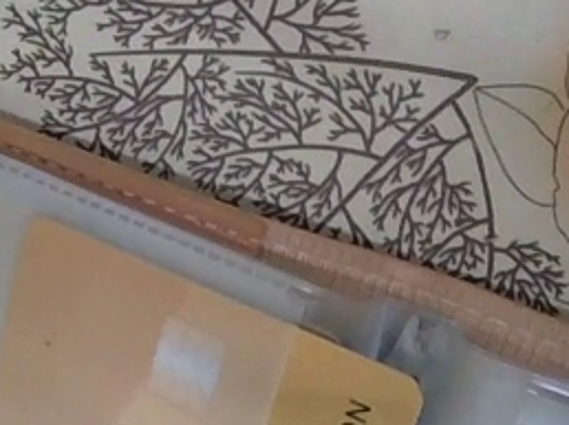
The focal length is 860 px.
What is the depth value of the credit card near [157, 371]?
Roughly 11.8 cm
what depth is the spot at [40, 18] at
Roughly 11.6 cm
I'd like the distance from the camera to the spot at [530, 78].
Roughly 10.0 cm
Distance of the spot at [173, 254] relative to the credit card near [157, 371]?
Roughly 1.7 cm
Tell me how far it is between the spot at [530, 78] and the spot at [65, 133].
Roughly 6.2 cm
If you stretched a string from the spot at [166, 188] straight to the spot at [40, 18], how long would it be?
Roughly 3.0 cm
